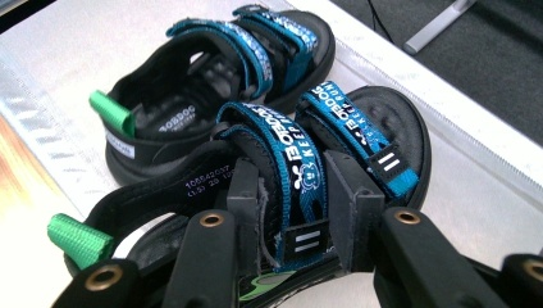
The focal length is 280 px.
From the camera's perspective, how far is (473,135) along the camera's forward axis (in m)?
0.210

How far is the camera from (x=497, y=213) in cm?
19.4

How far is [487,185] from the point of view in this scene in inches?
7.90

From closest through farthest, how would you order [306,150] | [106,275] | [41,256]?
1. [106,275]
2. [306,150]
3. [41,256]

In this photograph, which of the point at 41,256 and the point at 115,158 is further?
the point at 41,256

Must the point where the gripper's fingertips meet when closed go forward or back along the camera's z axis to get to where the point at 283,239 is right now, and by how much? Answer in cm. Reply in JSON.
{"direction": "back", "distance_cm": 2.6}

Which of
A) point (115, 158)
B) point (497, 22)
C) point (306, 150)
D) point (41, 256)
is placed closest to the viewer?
point (306, 150)

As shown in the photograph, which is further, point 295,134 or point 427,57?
point 427,57

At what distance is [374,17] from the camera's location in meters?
1.320

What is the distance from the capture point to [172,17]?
250 millimetres

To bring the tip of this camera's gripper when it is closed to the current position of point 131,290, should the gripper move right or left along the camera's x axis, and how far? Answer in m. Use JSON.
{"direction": "left", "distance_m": 0.036}

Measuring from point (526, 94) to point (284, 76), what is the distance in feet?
4.780

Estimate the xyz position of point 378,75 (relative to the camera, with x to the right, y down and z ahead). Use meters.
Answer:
(0.089, -0.066, 0.228)

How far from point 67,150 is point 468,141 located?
0.301 meters

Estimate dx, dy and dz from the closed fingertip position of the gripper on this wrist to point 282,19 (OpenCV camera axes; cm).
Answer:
(-0.1, -9.9, 7.5)

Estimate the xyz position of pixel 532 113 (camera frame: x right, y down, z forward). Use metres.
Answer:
(1.075, -0.169, 1.134)

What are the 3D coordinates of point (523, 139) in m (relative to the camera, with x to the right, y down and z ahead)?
(0.189, -0.012, 0.207)

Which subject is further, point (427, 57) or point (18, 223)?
point (427, 57)

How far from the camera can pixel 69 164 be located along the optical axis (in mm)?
201

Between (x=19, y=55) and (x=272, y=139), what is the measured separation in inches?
10.56

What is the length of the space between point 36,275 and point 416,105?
18.43 inches

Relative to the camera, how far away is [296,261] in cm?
8.9

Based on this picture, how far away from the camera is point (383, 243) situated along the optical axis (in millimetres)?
68

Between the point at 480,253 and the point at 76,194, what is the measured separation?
0.280 meters

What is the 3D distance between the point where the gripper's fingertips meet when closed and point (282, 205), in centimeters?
2.8

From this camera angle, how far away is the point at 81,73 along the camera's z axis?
230 mm

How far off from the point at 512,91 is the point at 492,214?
134.5 centimetres
